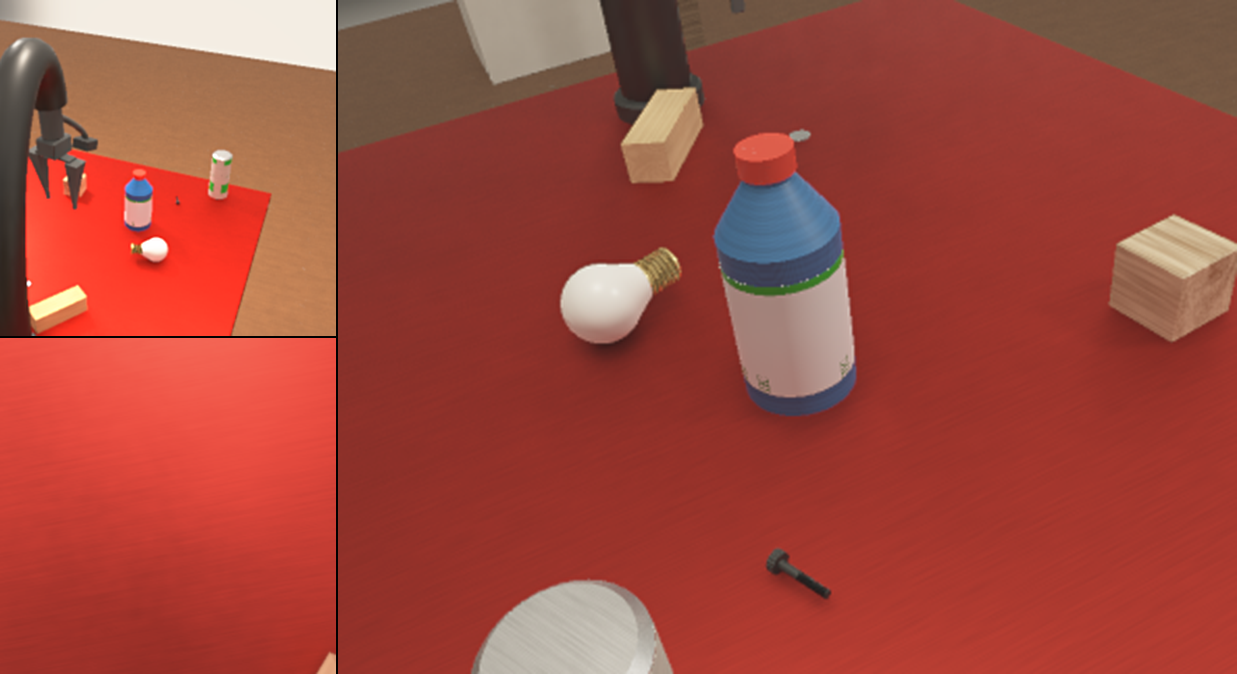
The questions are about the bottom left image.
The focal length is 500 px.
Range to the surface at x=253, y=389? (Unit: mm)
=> 243 mm.
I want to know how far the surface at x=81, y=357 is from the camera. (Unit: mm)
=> 234 mm.
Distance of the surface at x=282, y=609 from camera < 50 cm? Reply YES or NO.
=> YES.
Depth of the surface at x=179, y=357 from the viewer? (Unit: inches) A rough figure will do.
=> 9 in.
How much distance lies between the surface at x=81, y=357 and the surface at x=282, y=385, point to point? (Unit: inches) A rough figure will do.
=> 4 in.
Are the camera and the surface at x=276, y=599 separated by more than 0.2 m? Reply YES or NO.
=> YES.
